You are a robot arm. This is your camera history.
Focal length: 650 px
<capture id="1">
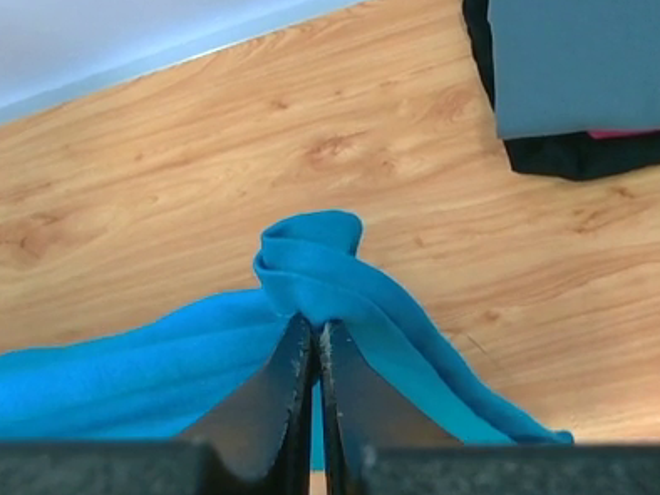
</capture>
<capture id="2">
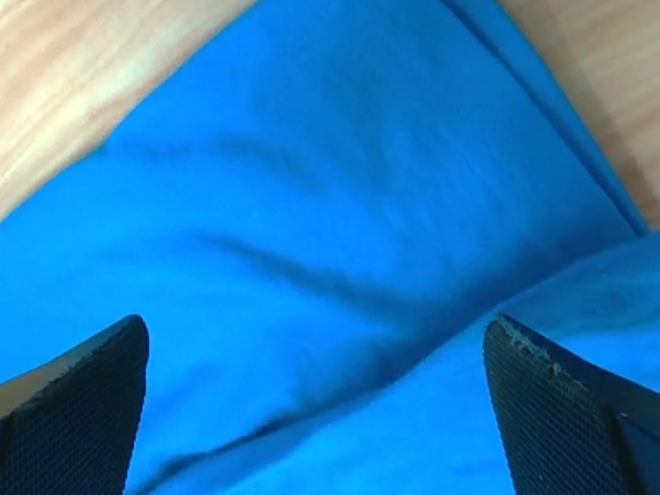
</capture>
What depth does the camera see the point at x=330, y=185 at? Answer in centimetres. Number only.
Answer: 16.7
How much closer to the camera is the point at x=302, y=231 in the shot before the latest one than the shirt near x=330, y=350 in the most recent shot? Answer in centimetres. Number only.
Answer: 5.6
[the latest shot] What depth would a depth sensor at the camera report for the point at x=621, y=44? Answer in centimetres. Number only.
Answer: 13.4
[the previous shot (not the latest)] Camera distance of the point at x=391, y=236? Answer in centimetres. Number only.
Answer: 53.8
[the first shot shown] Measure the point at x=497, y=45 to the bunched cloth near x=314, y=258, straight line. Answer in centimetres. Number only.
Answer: 38.9
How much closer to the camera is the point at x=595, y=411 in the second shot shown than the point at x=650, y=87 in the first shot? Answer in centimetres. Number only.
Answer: 34.4
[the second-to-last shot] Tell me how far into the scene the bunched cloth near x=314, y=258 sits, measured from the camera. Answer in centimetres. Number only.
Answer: 13.6
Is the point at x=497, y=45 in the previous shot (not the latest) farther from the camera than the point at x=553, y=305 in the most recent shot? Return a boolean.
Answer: true
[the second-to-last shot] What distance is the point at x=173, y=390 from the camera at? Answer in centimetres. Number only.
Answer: 15.9
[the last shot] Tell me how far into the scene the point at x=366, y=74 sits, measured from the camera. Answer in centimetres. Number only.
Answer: 14.5
